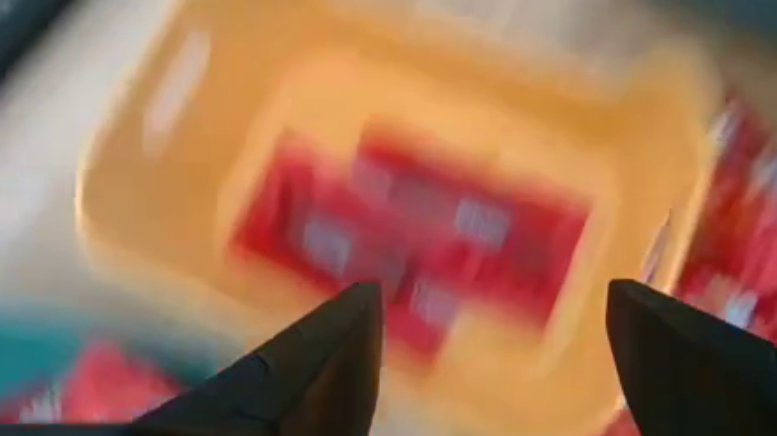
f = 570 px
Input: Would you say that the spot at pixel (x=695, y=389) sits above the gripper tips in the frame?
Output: No
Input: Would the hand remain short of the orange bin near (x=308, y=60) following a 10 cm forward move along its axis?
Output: Yes
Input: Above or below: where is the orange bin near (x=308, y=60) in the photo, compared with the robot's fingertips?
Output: Above
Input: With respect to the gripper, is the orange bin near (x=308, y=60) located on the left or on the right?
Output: left
